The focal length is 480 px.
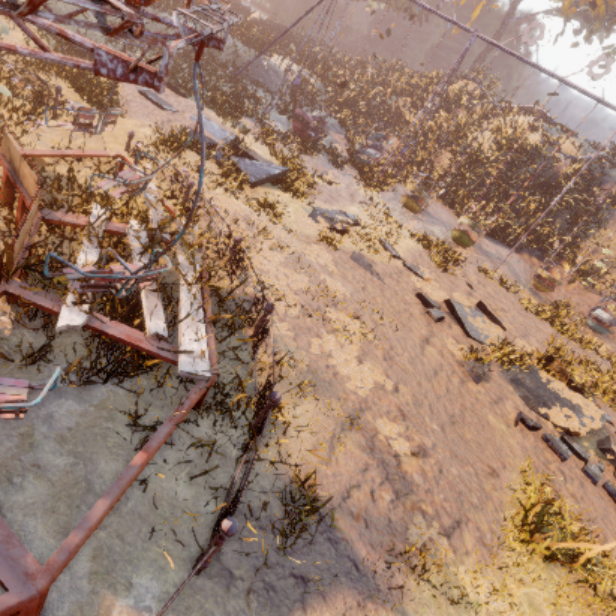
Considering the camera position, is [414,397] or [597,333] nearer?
[414,397]

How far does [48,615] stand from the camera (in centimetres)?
365

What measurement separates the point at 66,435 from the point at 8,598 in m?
2.19

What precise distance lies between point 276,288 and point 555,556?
634 centimetres

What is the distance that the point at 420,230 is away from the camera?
20.3 metres

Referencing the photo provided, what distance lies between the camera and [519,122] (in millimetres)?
30315

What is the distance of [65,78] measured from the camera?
12.7 m

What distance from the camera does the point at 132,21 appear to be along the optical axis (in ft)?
7.91

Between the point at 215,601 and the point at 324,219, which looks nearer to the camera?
the point at 215,601

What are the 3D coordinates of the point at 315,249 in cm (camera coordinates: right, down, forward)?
(12, -147, 1296)

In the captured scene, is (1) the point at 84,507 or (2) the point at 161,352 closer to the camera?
(1) the point at 84,507

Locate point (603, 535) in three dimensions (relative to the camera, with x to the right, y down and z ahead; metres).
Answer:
(5.25, 4.15, 9.01)

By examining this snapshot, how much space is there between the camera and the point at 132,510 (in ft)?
15.5

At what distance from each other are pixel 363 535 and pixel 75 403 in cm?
382

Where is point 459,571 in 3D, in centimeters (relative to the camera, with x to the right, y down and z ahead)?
(197, 349, 629)

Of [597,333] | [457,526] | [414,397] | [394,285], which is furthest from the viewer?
[597,333]

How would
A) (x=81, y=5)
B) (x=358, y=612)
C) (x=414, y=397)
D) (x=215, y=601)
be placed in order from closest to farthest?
(x=81, y=5)
(x=215, y=601)
(x=358, y=612)
(x=414, y=397)

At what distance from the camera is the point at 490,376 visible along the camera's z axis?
1204 cm

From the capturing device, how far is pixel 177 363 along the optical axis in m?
5.62

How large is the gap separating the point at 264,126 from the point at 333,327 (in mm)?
13253

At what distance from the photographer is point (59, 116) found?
1110 centimetres

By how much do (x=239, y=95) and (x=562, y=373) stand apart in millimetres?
17105

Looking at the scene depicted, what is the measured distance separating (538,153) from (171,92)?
17.8 m
